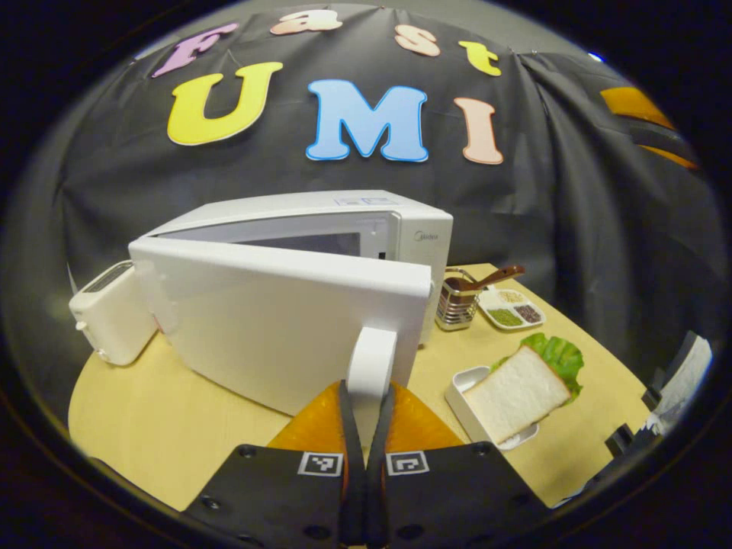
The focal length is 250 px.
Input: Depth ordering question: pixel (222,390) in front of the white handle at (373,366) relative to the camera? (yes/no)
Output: no
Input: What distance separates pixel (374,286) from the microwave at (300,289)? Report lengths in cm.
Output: about 4.5 cm
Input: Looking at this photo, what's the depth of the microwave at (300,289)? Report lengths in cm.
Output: about 14.0 cm
